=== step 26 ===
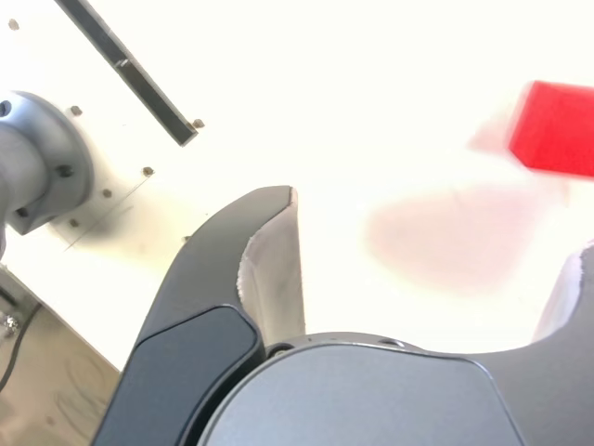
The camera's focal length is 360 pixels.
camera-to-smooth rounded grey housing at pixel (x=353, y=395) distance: 53 millimeters
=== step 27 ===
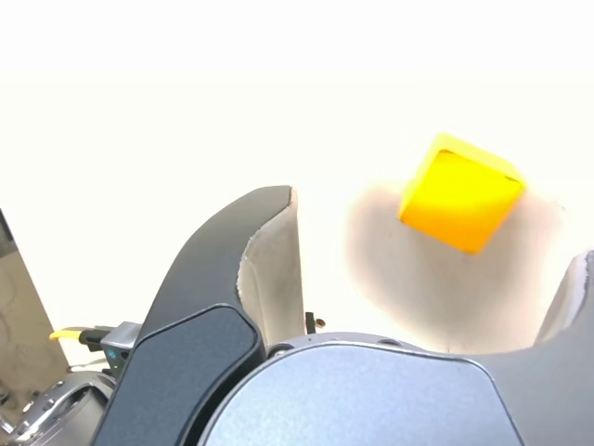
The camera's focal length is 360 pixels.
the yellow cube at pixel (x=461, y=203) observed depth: 162 millimeters
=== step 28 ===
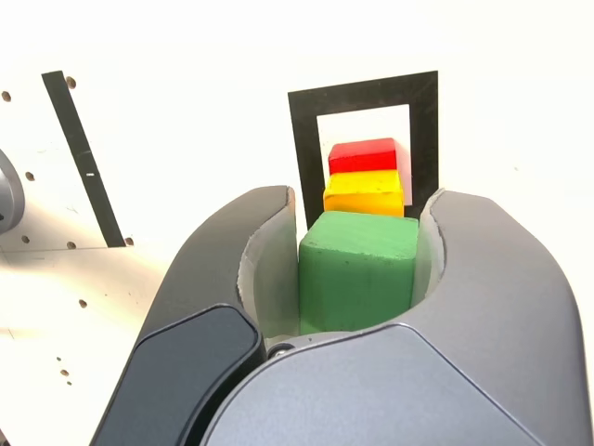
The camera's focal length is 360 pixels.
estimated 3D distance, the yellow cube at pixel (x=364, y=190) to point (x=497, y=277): 119 millimeters
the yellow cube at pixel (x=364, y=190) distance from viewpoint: 186 millimeters
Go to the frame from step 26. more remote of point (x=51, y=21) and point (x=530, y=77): point (x=51, y=21)
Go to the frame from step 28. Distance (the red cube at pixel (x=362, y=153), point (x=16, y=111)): 283 millimeters
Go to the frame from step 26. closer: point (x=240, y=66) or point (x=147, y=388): point (x=147, y=388)
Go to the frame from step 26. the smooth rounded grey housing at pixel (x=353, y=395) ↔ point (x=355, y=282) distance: 245 millimeters
